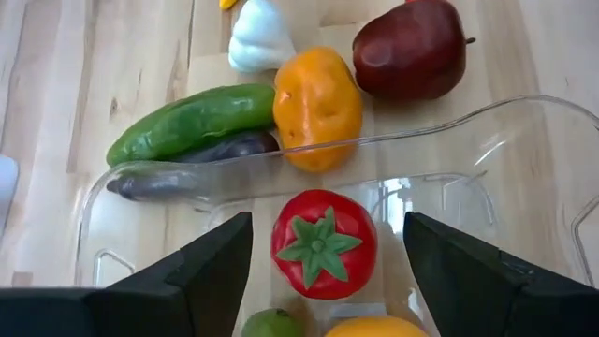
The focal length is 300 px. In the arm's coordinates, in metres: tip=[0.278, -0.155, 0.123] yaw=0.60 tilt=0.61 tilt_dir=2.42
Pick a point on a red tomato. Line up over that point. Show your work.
Red tomato: at (322, 244)
Going straight down, the gripper lands at: (340, 231)
Error right in the image ≈ -0.010 m
Error up in the image ≈ -0.007 m
Image right, in the arm's axes = (cos(yaw), sin(yaw)) = (cos(0.60), sin(0.60)) = (0.825, 0.565)
Image up, in the arm's axes = (-sin(yaw), cos(yaw)) = (-0.565, 0.825)
Move = error right * image right + error up * image up = -0.010 * (0.825, 0.565) + (-0.007) * (-0.565, 0.825) = (-0.004, -0.011) m
New position = tip + move = (0.278, -0.155) + (-0.004, -0.011) = (0.274, -0.166) m
Distance to move = sqrt((-0.004)^2 + (-0.011)^2) = 0.012 m
Already lined up (within 0.02 m)? 0.012 < 0.02, so yes
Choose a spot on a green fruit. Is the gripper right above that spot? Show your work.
Green fruit: at (272, 322)
Going straight down, the gripper lands at: (340, 231)
Error right in the image ≈ -0.047 m
Error up in the image ≈ -0.056 m
Image right, in the arm's axes = (cos(yaw), sin(yaw)) = (cos(0.60), sin(0.60)) = (0.825, 0.565)
Image up, in the arm's axes = (-sin(yaw), cos(yaw)) = (-0.565, 0.825)
Move = error right * image right + error up * image up = -0.047 * (0.825, 0.565) + (-0.056) * (-0.565, 0.825) = (-0.007, -0.073) m
New position = tip + move = (0.278, -0.155) + (-0.007, -0.073) = (0.271, -0.228) m
Distance to move = sqrt((-0.007)^2 + (-0.073)^2) = 0.073 m
Lined up (within 0.02 m)? 0.073 >= 0.02, so no
